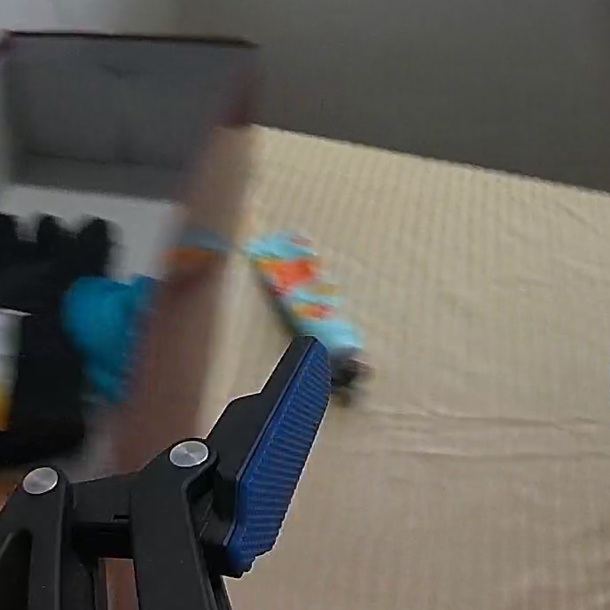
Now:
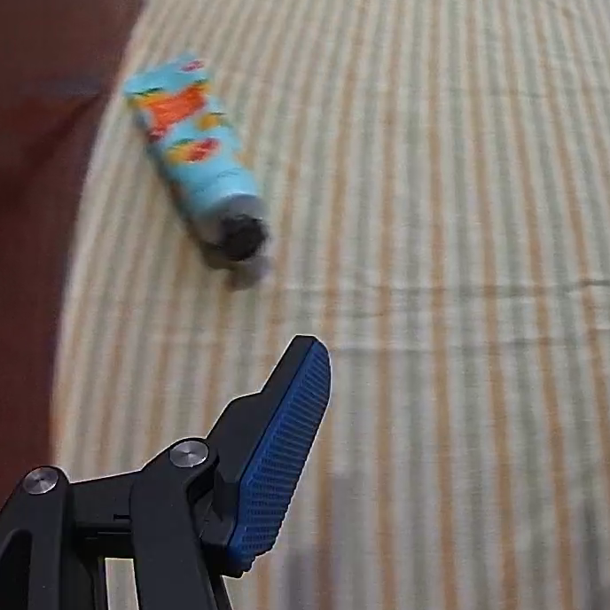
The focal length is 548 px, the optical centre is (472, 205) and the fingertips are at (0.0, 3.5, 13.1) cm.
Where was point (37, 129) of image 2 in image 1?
[181, 269]
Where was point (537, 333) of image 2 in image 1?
[543, 450]
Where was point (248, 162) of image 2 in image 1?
[353, 323]
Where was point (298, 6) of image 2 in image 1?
[379, 202]
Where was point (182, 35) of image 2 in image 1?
[293, 215]
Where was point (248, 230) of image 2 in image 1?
[355, 370]
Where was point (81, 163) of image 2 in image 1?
[213, 303]
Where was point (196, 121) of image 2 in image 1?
[313, 287]
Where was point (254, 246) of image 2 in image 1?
[356, 380]
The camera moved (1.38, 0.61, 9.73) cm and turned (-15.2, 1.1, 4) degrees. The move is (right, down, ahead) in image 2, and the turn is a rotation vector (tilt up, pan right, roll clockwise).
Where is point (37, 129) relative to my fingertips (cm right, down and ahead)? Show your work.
In image 1: (181, 269)
Lens distortion: too large to triangulate
Depth ≈ 13.5 cm
Right of the camera ≈ -14.1 cm
Down from the camera ≈ -2.5 cm
Offset = (right, down, depth) - fingertips = (-14.1, -2.5, 13.5) - (0.0, 3.5, 13.1) = (-14.1, -6.0, 0.4) cm
Would closing now pinch that exact spot? no
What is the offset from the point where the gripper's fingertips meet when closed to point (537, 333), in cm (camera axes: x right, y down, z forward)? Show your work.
In image 1: (543, 450)
Lens distortion: too large to triangulate
Depth ≈ 18.4 cm
Right of the camera = (x - centre x) × depth / focal length = (537 - 472) × 18.4 / 548 = 2.2 cm
Down from the camera = (y - centre y) × depth / focal length = (333 - 205) × 18.4 / 548 = 4.3 cm
Offset = (right, down, depth) - fingertips = (2.2, 4.3, 18.4) - (0.0, 3.5, 13.1) = (2.2, 0.8, 5.3) cm
Would closing now pinch that exact spot? no
